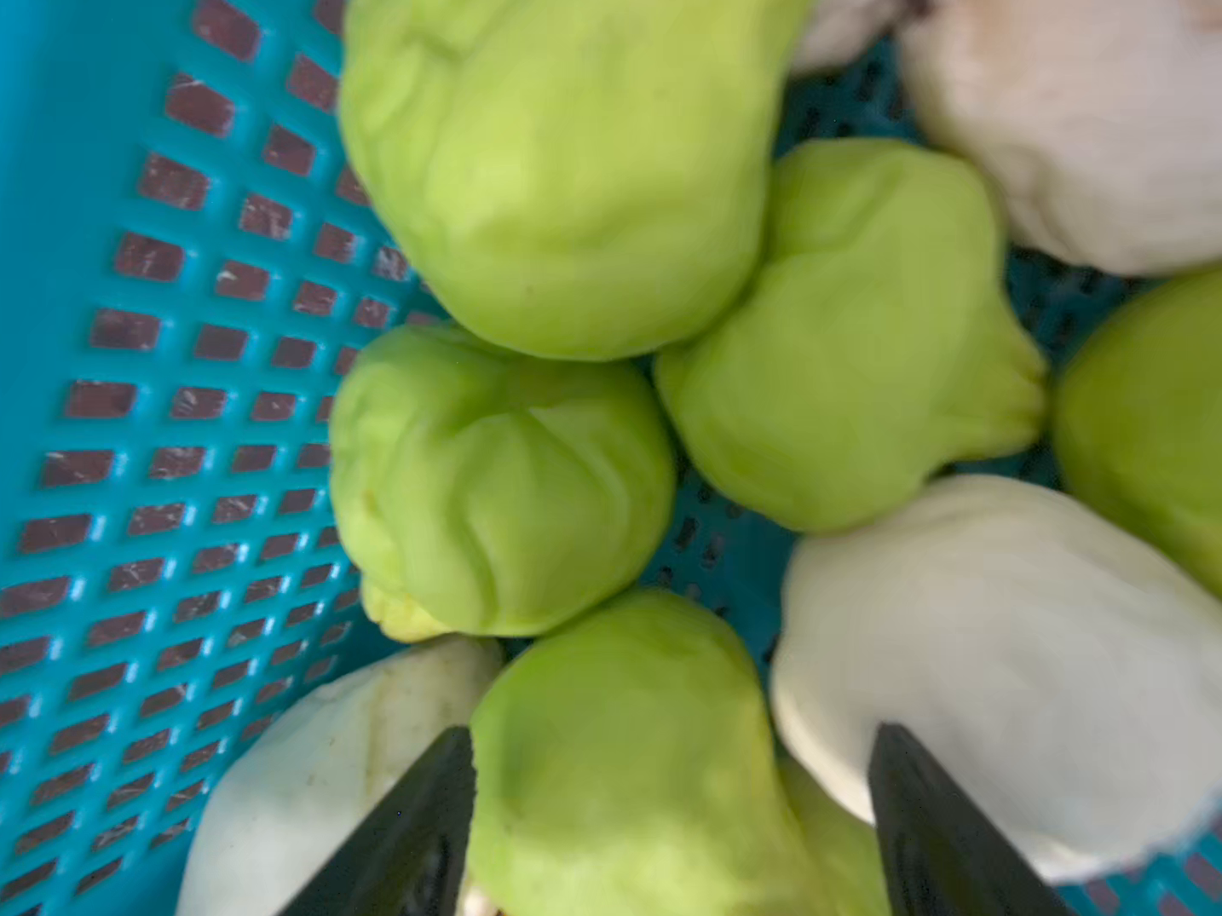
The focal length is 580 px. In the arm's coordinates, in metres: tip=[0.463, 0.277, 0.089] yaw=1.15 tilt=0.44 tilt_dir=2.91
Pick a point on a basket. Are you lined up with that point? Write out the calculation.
Basket: pixel (61, 697)
Going straight down, the gripper lands at: (676, 732)
Error right in the image: about -0.109 m
Error up in the image: about 0.005 m
Image right, in the arm's axes = (cos(yaw), sin(yaw)) = (cos(1.15), sin(1.15)) = (0.408, 0.913)
Image up, in the arm's axes = (-sin(yaw), cos(yaw)) = (-0.913, 0.408)
Move = error right * image right + error up * image up = -0.109 * (0.408, 0.913) + 0.005 * (-0.913, 0.408) = (-0.049, -0.097) m
Target = tip + move = (0.463, 0.277) + (-0.049, -0.097) = (0.414, 0.180) m
Length of the move = sqrt((-0.049)^2 + (-0.097)^2) = 0.109 m
Lined up (within 0.02 m)? 0.109 >= 0.02, so no
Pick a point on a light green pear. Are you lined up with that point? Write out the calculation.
Light green pear: pixel (567, 61)
Going straight down, the gripper lands at: (676, 732)
Error right in the image: about -0.011 m
Error up in the image: about 0.091 m
Image right, in the arm's axes = (cos(yaw), sin(yaw)) = (cos(1.15), sin(1.15)) = (0.408, 0.913)
Image up, in the arm's axes = (-sin(yaw), cos(yaw)) = (-0.913, 0.408)
Move = error right * image right + error up * image up = -0.011 * (0.408, 0.913) + 0.091 * (-0.913, 0.408) = (-0.088, 0.027) m
Target = tip + move = (0.463, 0.277) + (-0.088, 0.027) = (0.375, 0.304) m
Length of the move = sqrt((-0.088)^2 + 0.027^2) = 0.092 m
Lined up (within 0.02 m)? 0.092 >= 0.02, so no
